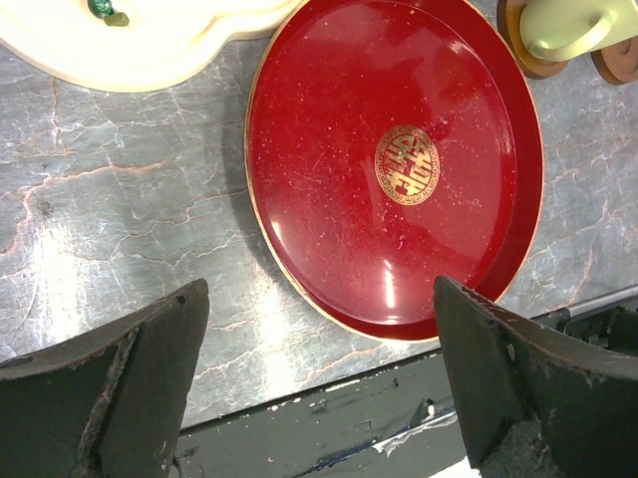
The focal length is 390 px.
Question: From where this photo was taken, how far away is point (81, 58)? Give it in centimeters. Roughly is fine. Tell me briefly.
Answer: The z-distance from the camera to point (81, 58) is 23 centimeters.

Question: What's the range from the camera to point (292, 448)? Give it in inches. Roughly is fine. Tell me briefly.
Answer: Point (292, 448) appears at a camera distance of 12 inches.

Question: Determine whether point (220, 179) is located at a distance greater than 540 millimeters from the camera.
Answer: no

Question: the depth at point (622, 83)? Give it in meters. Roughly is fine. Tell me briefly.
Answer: From the lens, point (622, 83) is about 0.48 meters away.

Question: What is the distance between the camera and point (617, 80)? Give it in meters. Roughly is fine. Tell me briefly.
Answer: From the viewpoint of this photo, point (617, 80) is 0.47 meters away.

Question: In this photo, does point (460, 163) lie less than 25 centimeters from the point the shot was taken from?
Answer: no

